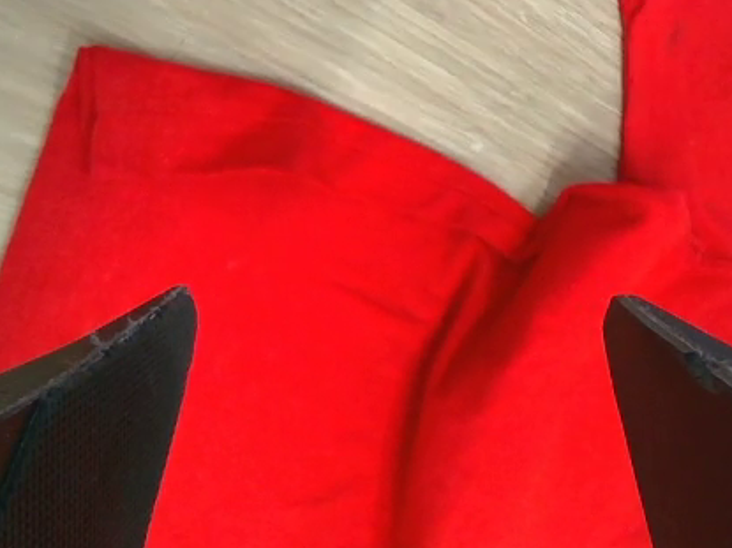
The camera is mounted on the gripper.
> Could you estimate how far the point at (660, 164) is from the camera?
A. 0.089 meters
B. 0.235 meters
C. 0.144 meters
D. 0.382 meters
D
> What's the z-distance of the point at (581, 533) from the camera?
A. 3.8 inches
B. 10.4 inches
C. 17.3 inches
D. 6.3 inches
C
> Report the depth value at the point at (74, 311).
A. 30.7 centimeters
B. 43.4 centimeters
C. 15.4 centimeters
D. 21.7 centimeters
A
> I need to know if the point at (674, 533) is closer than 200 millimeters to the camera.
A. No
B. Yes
B
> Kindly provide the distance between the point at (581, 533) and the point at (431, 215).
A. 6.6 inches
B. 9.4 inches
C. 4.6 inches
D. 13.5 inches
B
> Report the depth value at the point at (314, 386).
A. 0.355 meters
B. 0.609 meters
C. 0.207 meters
A
